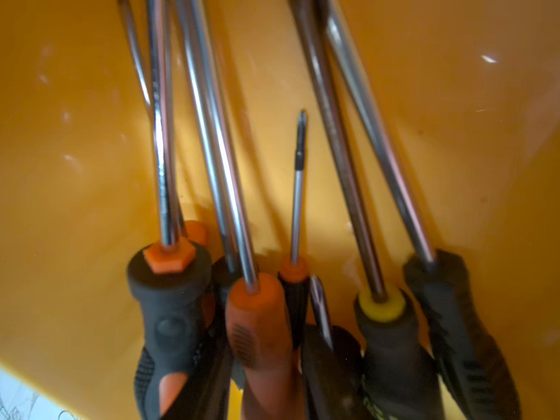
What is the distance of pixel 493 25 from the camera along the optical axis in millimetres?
57

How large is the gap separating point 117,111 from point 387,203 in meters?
0.095

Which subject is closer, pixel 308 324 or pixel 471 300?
pixel 471 300

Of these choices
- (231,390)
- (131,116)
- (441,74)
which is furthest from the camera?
(231,390)

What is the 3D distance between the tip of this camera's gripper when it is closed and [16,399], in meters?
0.231

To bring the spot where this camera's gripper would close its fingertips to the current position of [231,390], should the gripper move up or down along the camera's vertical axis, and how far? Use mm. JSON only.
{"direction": "down", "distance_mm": 30}

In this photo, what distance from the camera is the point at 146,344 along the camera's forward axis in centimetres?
7.5

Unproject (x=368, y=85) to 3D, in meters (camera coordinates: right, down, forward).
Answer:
(0.023, -0.031, 0.064)

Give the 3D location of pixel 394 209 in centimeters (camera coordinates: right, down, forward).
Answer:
(3.6, 0.0, 7.8)

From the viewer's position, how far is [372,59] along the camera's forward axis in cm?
6.5

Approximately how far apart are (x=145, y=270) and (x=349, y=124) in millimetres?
76

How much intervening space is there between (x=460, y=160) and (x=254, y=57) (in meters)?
0.066

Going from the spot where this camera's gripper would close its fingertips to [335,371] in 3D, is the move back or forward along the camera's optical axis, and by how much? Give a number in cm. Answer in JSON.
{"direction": "back", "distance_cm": 2.5}

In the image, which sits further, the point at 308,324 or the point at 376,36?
the point at 308,324

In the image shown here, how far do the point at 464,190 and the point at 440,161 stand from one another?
11 millimetres

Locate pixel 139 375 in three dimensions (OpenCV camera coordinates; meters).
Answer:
(-0.049, 0.053, 0.080)

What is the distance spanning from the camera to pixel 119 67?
0.075 m

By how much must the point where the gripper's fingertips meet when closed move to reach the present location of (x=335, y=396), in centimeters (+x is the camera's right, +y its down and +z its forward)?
(1.9, -0.4, -3.2)

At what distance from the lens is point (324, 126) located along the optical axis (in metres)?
0.071

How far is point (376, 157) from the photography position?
2.80 inches

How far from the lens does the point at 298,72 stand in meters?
0.070

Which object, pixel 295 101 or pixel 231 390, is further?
pixel 231 390

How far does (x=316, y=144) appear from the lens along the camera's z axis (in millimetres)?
77

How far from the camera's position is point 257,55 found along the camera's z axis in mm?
70

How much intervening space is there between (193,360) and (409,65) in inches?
4.12

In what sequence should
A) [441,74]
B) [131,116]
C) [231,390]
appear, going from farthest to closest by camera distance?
1. [231,390]
2. [131,116]
3. [441,74]
